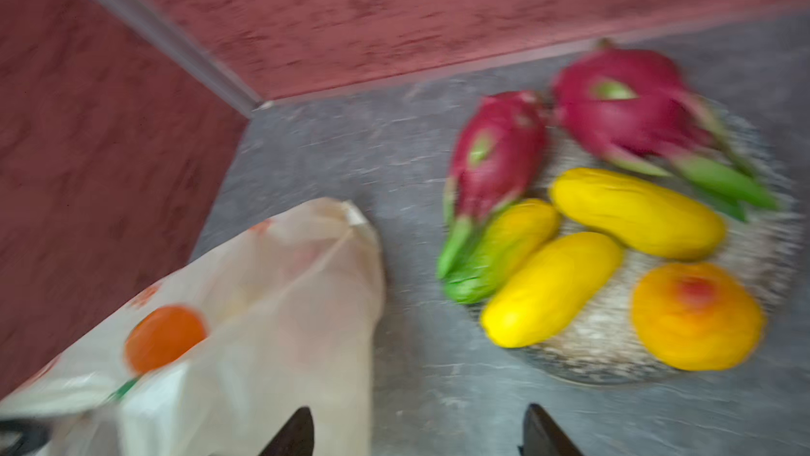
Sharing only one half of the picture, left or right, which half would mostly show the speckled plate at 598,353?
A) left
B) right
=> B) right
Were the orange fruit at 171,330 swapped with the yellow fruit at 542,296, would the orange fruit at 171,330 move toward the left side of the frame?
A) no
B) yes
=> A) no
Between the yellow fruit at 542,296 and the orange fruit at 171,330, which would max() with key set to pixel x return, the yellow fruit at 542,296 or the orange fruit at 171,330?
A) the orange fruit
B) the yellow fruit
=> B) the yellow fruit
